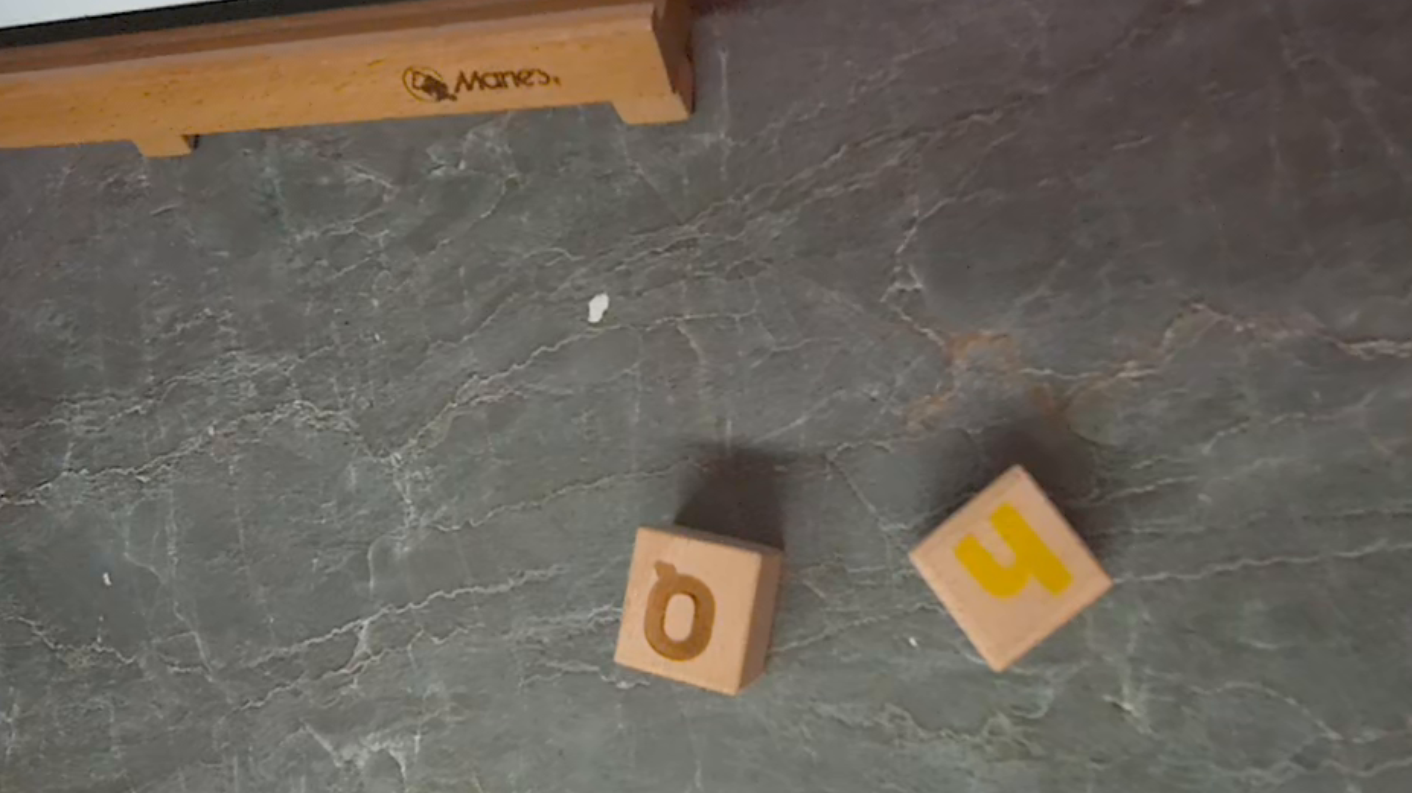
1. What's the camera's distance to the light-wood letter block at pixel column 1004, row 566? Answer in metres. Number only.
0.21
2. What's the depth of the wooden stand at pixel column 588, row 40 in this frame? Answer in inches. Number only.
8
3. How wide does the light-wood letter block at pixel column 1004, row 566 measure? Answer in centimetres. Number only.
3
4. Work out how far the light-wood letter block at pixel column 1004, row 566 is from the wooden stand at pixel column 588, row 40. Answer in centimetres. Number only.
13
